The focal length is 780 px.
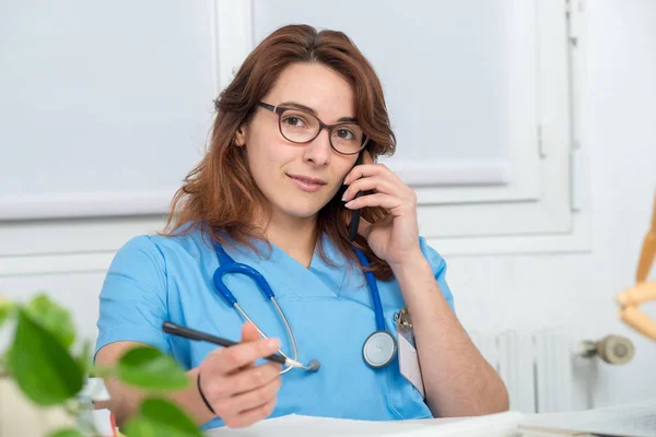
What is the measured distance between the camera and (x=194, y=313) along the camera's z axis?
1.31 m

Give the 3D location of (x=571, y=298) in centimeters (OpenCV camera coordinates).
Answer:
(68, 23, 220)

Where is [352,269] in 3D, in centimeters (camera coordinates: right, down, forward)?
(5, 10, 149)

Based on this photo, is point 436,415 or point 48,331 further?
point 436,415

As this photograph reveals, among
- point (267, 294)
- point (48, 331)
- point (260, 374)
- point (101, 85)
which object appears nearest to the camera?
point (48, 331)

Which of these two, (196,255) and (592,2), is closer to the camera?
(196,255)

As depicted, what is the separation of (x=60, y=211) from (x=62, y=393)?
67.0 inches

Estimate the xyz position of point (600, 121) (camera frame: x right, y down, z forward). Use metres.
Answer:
(0.77, -0.27, 2.21)

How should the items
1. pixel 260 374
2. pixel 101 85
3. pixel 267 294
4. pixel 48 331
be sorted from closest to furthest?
pixel 48 331, pixel 260 374, pixel 267 294, pixel 101 85

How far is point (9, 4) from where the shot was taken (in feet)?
6.04

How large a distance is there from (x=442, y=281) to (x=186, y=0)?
37.8 inches

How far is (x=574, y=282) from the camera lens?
7.20 ft

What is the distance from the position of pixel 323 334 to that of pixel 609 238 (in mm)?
1196

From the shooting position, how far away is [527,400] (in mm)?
2109

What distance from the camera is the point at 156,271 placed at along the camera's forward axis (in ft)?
4.36

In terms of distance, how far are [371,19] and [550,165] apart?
646 millimetres

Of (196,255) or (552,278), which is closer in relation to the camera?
(196,255)

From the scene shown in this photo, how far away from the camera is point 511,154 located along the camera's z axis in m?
2.16

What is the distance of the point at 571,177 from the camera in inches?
86.1

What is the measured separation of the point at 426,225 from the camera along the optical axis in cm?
209

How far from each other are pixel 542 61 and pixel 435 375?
3.74 feet

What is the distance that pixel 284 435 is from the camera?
2.71 ft

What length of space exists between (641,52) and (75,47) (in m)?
1.54
